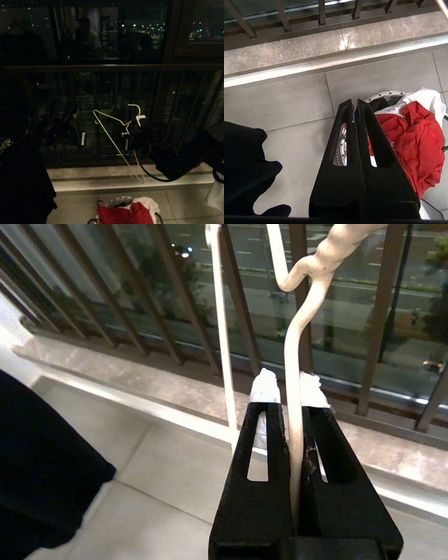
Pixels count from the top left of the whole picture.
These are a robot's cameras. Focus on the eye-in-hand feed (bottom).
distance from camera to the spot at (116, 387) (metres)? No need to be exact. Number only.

1.08

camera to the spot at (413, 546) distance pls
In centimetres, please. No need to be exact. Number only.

82

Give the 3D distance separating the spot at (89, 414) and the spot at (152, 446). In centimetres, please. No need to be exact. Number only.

36

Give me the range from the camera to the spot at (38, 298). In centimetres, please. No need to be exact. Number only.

112

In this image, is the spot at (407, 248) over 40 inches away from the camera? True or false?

false

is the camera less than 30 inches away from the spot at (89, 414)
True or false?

false

